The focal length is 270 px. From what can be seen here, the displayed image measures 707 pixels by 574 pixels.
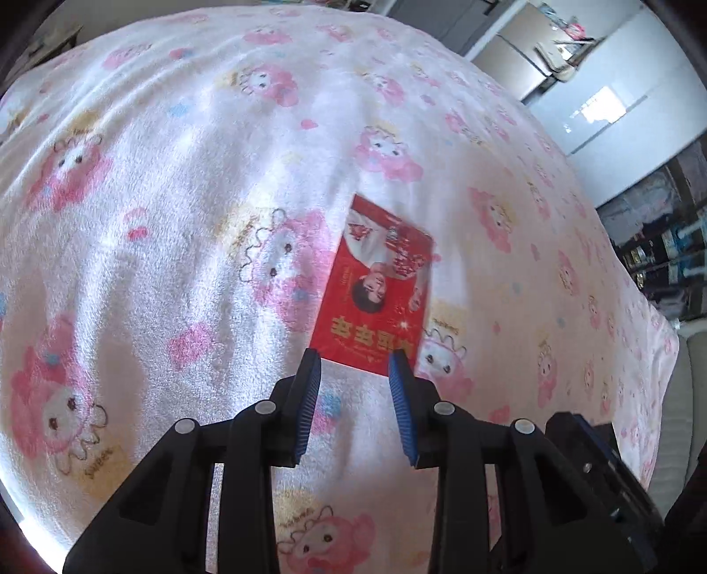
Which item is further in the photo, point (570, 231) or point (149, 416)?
point (570, 231)

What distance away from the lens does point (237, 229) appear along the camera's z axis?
17.4 cm

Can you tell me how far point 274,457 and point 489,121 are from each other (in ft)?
2.24

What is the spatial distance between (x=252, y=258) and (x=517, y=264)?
317 millimetres

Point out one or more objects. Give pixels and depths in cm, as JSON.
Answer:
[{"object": "printed portrait", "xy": [377, 287], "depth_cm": 21.2}, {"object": "pink cartoon blanket", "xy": [176, 186], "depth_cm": 15.7}]

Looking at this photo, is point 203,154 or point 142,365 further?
point 203,154

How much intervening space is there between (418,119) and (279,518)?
46.1 cm

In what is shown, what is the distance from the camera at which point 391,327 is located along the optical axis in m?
0.21

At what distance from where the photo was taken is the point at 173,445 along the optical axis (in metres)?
0.06

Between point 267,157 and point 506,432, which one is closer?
point 506,432

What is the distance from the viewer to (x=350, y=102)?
0.891 ft

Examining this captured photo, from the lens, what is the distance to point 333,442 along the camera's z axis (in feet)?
0.53

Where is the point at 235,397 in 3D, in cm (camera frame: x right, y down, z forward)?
(-6.9, 6.5, 14.4)

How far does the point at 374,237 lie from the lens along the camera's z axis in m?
0.22

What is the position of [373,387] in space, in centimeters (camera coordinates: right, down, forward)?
(1.6, 7.1, 18.8)

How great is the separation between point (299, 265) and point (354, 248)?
48 mm

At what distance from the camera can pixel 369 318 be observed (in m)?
0.20

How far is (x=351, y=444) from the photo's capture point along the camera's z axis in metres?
0.17
